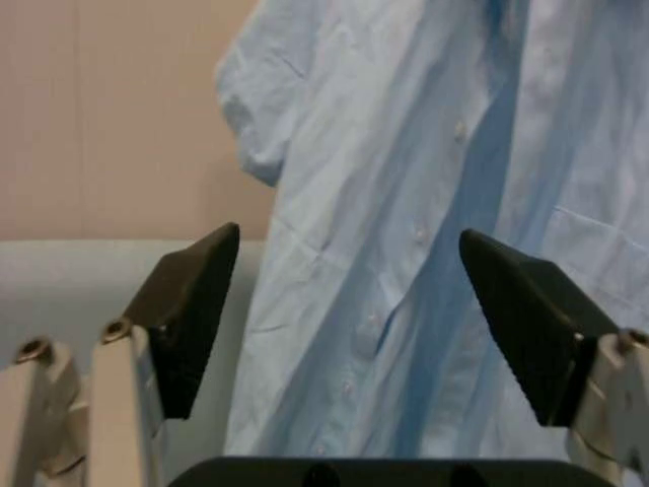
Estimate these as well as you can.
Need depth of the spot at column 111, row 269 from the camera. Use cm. 53.8
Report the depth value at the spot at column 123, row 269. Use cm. 54.5
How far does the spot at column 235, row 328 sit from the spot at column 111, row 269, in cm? 22.3
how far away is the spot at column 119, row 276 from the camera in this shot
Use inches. 21.3
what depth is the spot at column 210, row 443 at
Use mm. 636
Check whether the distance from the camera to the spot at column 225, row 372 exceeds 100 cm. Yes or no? No.
